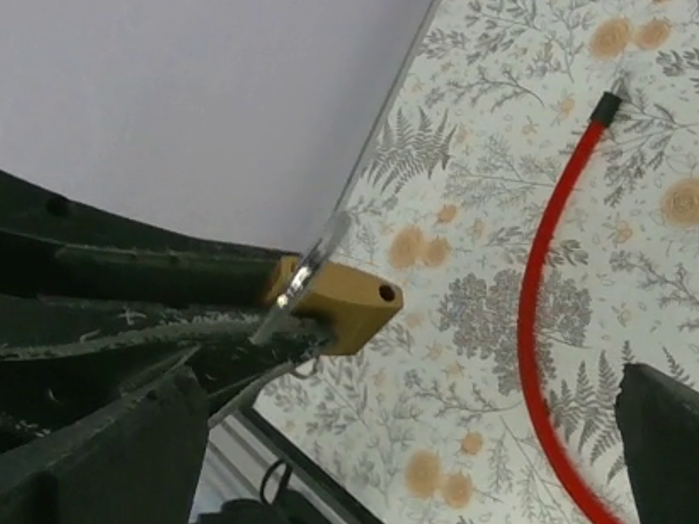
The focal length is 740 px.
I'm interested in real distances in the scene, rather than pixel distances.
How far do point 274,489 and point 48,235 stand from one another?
22.81 inches

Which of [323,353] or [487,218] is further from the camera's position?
[487,218]

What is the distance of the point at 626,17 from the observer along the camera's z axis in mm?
615

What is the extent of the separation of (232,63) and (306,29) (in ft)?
0.318

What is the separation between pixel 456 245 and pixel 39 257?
1.625ft

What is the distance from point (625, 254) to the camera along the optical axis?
54.0 centimetres

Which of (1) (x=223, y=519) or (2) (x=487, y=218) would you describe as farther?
(2) (x=487, y=218)

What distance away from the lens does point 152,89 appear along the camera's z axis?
759 millimetres

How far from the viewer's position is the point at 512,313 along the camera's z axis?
597 mm

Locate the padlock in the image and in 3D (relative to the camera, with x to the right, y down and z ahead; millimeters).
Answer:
(347, 303), at (0, 11, 199)

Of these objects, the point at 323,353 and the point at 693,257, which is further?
the point at 693,257

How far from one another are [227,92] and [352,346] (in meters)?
0.639

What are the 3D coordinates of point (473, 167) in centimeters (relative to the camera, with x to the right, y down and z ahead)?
(11.8, -8.8, 68.8)

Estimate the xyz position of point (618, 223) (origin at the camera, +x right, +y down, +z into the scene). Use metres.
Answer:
(0.208, -0.030, 0.553)

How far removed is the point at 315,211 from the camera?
904 mm

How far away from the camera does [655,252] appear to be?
0.522 meters

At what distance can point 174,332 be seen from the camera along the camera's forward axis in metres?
0.197

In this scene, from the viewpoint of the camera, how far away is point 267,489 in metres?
0.749
